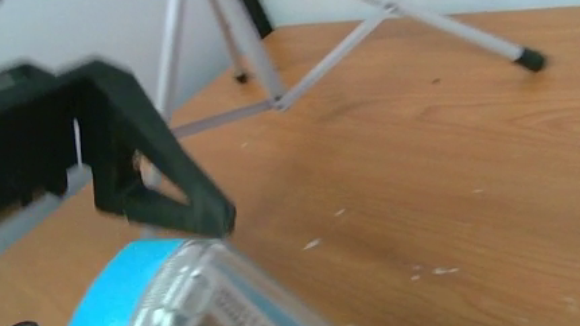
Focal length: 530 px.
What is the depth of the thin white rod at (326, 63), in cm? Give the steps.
Real size ≈ 14.0 cm
Edges: (279, 108), (385, 9)
Apparent size = √((385 − 279)² + (108 − 9)²) = 145 px
Depth = focal length × real size / apparent size = 530 × 14.0 / 145 = 51.2 cm
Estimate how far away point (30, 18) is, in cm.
71.7
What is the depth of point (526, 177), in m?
0.391
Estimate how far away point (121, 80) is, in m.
0.203
